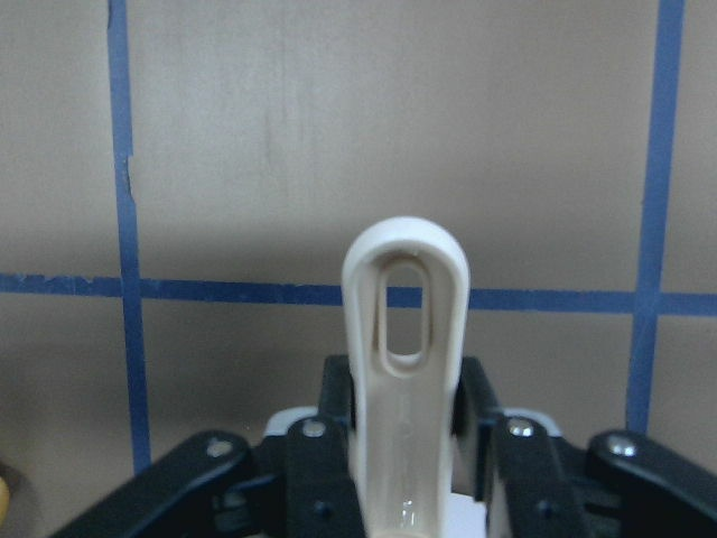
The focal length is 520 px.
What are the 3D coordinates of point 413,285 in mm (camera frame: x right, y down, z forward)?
(24, 8, 244)

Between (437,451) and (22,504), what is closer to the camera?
(437,451)

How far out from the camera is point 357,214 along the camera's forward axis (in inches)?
9.57

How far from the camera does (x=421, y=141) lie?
0.235 metres

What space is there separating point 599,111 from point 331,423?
186mm

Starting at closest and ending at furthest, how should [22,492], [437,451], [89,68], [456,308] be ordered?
[456,308], [437,451], [89,68], [22,492]

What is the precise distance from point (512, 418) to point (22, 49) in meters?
0.285

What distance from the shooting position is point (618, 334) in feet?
0.761

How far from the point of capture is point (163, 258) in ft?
0.843

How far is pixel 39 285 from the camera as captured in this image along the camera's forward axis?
0.270 metres

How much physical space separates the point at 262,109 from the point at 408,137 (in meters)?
0.069

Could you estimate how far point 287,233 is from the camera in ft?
0.817

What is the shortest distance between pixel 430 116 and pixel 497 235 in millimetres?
62

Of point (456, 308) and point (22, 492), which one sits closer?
point (456, 308)

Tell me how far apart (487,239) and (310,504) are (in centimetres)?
17.2

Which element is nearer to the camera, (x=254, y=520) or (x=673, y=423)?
(x=254, y=520)

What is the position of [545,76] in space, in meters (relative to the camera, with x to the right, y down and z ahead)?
(0.079, -0.083, 0.224)

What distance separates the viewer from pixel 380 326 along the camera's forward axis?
147 millimetres

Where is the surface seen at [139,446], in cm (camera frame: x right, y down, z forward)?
(-11.8, 9.4, 27.3)

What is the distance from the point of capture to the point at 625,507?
0.102m

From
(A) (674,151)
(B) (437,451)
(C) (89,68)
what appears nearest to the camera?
(B) (437,451)

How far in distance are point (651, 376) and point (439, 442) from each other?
13.2 cm

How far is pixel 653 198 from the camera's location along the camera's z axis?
22.5cm
